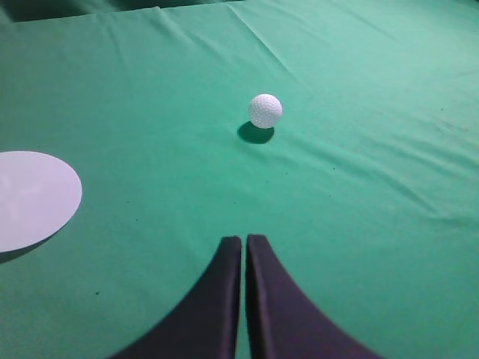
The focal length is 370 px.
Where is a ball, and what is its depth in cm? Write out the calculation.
Location: (265, 110)
Endpoints: (248, 111), (282, 111)
Apparent span = 282 - 248 = 34 px
Physical span: about 3.8 cm
Distance = focal length * physical span / apparent span = 370 * 3.8 / 34 = 41.4 cm
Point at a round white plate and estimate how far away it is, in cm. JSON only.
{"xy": [40, 187], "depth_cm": 34.6}
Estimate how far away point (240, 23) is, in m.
0.649
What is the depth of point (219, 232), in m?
0.328
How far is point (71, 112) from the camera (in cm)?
43.9
